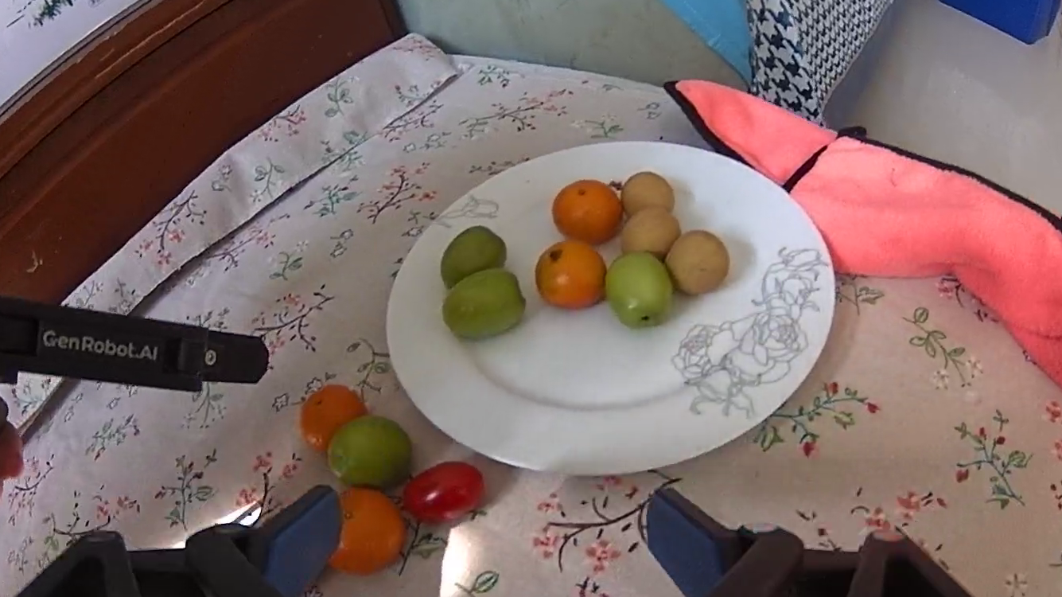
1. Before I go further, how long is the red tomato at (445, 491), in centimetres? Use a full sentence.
The estimate for the length of the red tomato at (445, 491) is 3.1 centimetres.
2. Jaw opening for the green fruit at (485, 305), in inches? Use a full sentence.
The width across the green fruit at (485, 305) works out to 1.4 inches.
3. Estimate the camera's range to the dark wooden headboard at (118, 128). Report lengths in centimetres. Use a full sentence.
The distance between the lens and the dark wooden headboard at (118, 128) is 33.8 centimetres.
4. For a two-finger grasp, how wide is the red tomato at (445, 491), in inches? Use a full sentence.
The true width of the red tomato at (445, 491) is 0.8 inches.
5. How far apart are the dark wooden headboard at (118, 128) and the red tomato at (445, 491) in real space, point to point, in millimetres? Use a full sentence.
The estimated distance from the red tomato at (445, 491) to the dark wooden headboard at (118, 128) is 351 millimetres.
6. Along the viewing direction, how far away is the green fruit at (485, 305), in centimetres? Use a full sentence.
The depth of the green fruit at (485, 305) is 25.0 centimetres.
